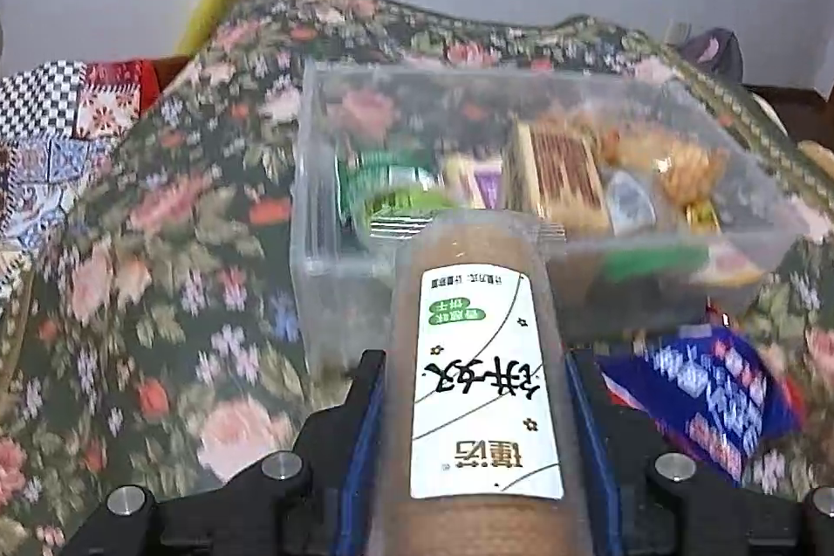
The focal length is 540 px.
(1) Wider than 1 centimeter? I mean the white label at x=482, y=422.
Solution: Yes
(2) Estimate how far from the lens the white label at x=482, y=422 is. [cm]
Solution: 8.8
